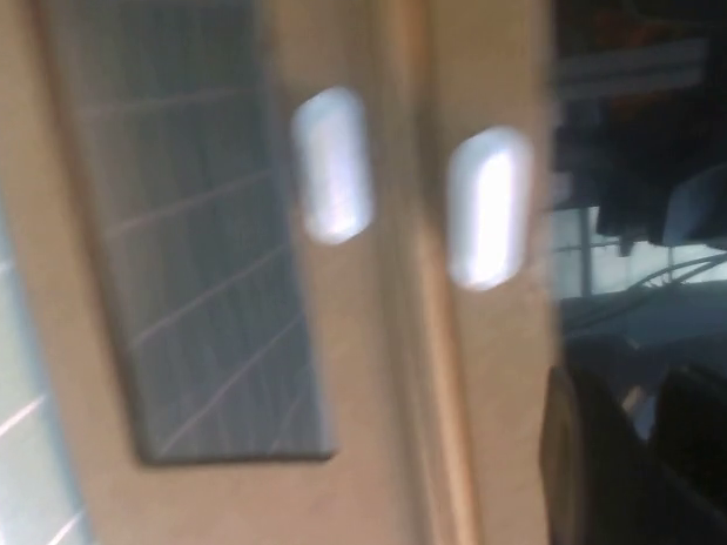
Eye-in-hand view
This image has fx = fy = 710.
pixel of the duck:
not in the image
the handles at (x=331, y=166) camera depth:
0.195 meters
